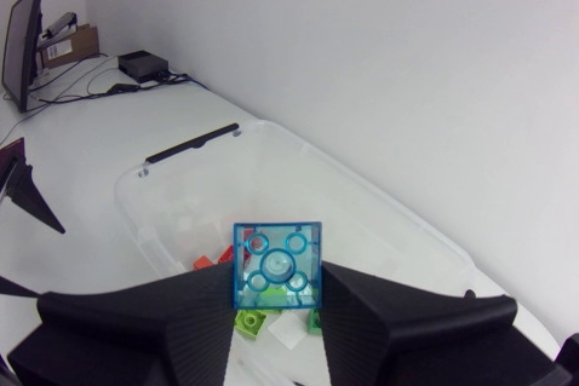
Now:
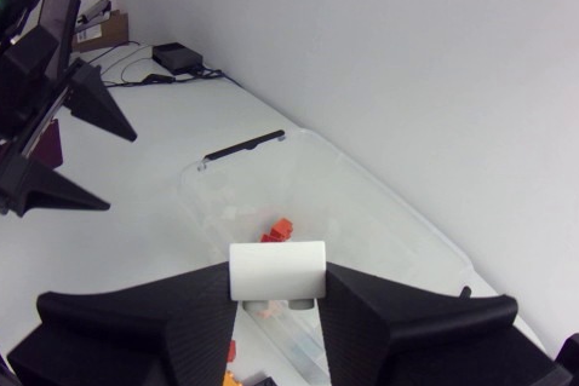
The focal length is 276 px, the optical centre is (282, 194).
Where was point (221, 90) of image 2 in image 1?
[186, 94]
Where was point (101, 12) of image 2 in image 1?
[66, 26]
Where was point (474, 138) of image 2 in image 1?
[458, 118]
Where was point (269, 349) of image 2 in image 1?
[245, 372]
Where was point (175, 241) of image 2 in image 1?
[136, 257]
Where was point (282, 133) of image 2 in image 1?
[236, 127]
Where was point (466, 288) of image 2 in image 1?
[470, 291]
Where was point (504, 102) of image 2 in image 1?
[488, 75]
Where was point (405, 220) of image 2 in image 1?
[387, 215]
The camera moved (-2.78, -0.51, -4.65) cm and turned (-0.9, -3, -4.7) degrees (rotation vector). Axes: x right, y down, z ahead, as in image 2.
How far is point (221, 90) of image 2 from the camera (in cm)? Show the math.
Same point in image 1: (186, 94)
Lens distortion: too large to triangulate
Depth: about 78.8 cm
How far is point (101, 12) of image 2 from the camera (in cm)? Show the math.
Same point in image 1: (66, 26)
Lens distortion: too large to triangulate
Depth: about 81.8 cm
